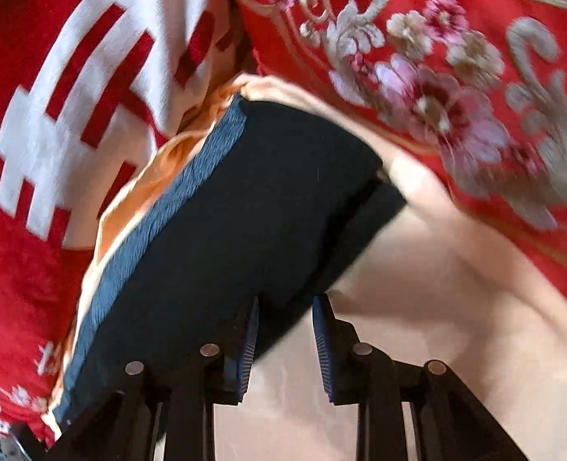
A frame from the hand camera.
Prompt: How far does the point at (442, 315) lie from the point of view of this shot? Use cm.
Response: 10.7 centimetres

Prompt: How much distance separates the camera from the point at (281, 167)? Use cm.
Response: 14.4 centimetres

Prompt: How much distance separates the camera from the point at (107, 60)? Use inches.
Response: 5.3 inches

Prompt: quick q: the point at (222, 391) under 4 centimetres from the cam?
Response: nope

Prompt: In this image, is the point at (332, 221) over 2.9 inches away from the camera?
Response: yep

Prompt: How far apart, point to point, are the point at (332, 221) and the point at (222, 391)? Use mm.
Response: 99 millimetres

